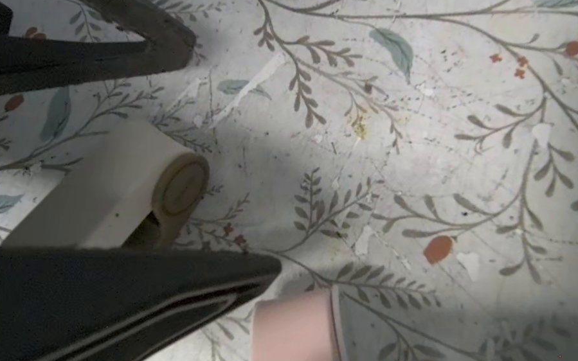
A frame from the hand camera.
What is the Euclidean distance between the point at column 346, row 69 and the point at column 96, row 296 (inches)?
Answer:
about 5.2 in
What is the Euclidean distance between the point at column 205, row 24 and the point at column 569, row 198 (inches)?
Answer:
about 6.4 in
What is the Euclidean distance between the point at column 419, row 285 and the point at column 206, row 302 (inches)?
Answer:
about 3.1 in
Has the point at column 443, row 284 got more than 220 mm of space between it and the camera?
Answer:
no
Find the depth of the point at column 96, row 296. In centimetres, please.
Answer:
about 7.3 cm
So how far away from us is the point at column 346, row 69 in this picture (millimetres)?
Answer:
about 176 mm
